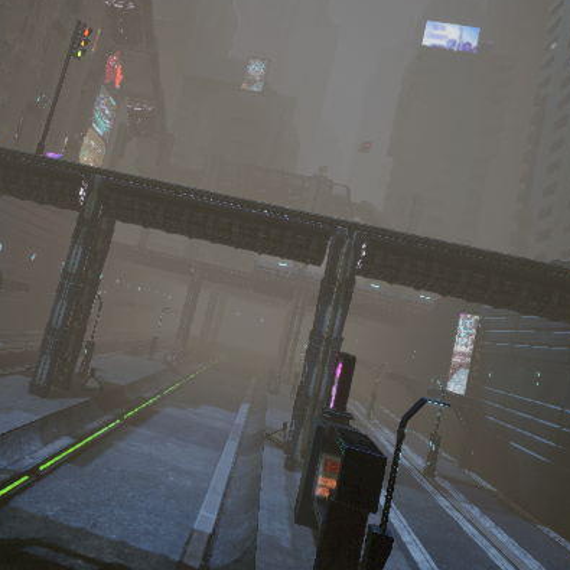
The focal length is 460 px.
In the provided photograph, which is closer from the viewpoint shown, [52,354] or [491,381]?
[52,354]

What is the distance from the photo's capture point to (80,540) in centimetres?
1343

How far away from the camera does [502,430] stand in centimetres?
3228

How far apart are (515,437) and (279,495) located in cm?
1814

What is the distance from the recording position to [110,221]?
2541cm

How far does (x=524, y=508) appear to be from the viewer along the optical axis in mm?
28836

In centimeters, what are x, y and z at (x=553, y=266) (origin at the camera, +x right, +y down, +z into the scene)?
(1169, -94, 2253)

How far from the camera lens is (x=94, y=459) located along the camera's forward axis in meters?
19.7

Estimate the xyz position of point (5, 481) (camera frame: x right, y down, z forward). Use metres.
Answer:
(-8.90, 6.20, 13.86)

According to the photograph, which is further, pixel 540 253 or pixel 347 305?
pixel 540 253

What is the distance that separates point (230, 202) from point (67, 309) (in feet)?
33.6

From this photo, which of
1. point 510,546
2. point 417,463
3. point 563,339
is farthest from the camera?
point 417,463

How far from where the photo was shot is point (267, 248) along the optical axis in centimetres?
2388

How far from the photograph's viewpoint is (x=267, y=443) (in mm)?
26630

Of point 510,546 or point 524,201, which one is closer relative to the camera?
point 510,546

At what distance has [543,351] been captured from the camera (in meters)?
29.8

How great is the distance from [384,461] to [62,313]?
1756cm

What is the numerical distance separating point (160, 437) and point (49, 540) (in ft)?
41.7

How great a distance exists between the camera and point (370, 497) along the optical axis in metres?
12.9

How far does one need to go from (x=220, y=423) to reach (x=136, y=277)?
46.9 meters

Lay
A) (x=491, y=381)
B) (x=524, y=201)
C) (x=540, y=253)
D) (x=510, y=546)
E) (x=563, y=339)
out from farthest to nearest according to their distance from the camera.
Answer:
(x=524, y=201) → (x=540, y=253) → (x=491, y=381) → (x=563, y=339) → (x=510, y=546)

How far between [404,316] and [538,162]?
29919 mm

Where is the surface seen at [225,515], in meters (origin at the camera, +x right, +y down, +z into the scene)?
(-2.40, 8.77, 18.06)
